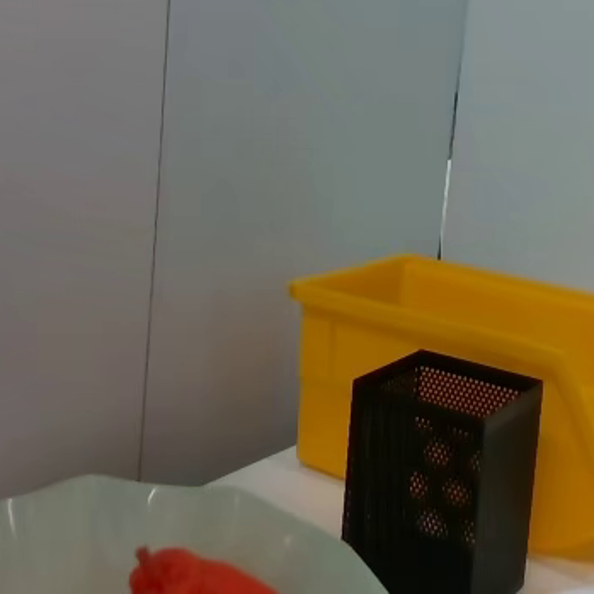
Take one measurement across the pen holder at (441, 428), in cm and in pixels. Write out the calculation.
Real size ~ 9.3 cm
Edges: (348, 467), (533, 481)
Size in pixels = sqrt((533 - 348)**2 + (481 - 467)**2) = 186 px
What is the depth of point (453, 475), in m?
0.468
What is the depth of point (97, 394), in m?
0.605
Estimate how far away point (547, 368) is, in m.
0.534
